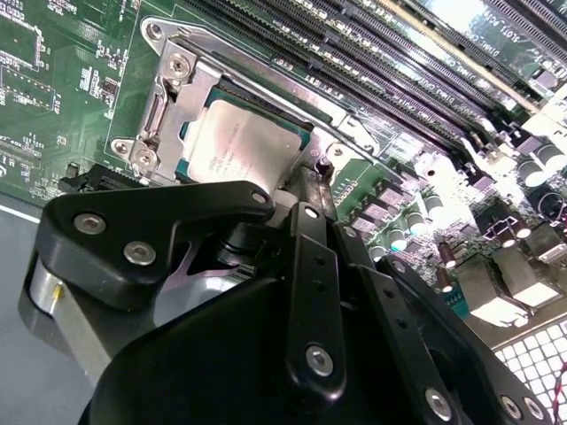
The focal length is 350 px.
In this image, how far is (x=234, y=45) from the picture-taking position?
127 millimetres

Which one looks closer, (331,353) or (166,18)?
(331,353)

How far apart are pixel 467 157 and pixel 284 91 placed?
3.12 inches

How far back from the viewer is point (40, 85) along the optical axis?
5.67 inches

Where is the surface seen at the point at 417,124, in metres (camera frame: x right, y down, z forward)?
(0.054, -0.034, 0.140)

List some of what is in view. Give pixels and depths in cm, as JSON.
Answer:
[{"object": "cpu", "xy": [241, 149], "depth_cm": 14.9}]

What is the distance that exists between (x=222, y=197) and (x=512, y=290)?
0.510ft

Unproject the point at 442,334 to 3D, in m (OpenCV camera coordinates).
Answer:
(0.045, 0.035, 0.098)

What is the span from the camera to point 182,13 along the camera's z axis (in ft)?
0.400

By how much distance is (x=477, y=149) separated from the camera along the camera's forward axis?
0.140m

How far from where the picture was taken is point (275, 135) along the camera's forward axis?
14.4 centimetres

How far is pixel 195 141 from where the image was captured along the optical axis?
0.487 feet

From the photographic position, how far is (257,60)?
0.130 metres

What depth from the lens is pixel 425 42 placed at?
122 millimetres

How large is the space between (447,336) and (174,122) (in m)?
0.124

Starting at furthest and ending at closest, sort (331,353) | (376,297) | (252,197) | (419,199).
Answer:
(419,199) → (252,197) → (376,297) → (331,353)

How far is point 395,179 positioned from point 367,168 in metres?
0.014

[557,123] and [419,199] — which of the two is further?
[419,199]
